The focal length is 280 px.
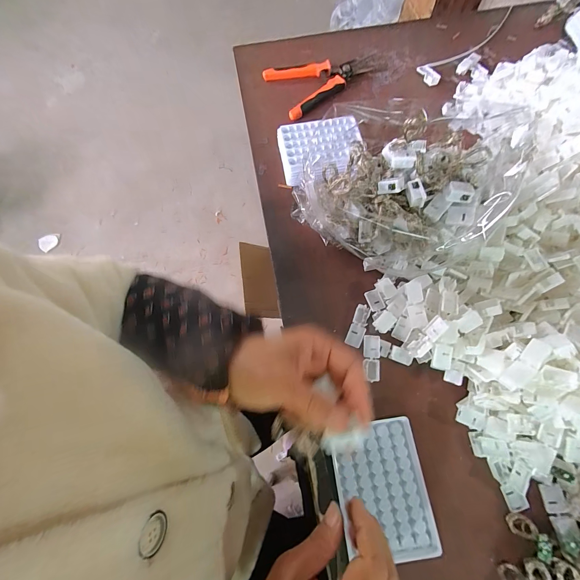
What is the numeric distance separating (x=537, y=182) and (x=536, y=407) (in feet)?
0.936

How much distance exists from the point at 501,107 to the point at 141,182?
1428 mm

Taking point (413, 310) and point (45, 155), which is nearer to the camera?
point (413, 310)

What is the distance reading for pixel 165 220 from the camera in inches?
50.69

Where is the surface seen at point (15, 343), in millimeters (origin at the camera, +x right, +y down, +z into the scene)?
(-160, 31, 164)

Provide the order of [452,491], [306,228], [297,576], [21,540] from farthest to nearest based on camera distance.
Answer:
1. [306,228]
2. [452,491]
3. [297,576]
4. [21,540]

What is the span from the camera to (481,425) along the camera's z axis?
310 mm

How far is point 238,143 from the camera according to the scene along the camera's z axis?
1.503m

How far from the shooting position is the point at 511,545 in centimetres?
29.2

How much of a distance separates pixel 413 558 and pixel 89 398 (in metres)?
0.340

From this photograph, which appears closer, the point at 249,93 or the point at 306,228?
the point at 306,228

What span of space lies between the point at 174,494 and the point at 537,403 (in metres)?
0.353

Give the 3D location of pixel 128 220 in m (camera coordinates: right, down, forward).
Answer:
(-0.743, -0.322, 1.299)

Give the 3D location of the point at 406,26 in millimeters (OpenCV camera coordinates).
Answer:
(241, -548, 586)

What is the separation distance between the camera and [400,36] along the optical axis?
57.2 centimetres

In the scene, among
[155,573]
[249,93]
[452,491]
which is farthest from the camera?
[249,93]

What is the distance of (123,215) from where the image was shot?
1.313 metres

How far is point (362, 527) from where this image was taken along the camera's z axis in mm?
209

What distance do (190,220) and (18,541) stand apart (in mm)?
1277

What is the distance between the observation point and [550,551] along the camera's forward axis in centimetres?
27.7

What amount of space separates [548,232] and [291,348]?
36.6cm

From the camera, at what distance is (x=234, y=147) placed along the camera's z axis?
4.888 ft
